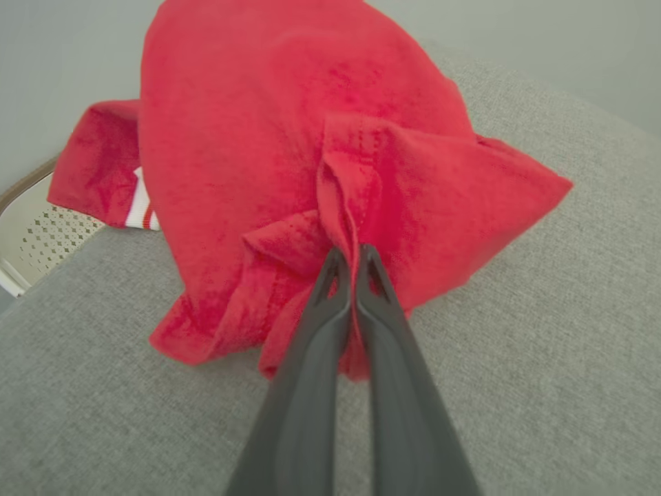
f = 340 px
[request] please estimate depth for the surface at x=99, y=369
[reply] About 129 mm.
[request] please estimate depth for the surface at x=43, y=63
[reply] About 350 mm.
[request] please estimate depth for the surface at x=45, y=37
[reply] About 338 mm.
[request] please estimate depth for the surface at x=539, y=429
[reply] About 126 mm.
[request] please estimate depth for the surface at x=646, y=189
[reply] About 205 mm.
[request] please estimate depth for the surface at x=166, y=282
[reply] About 151 mm.
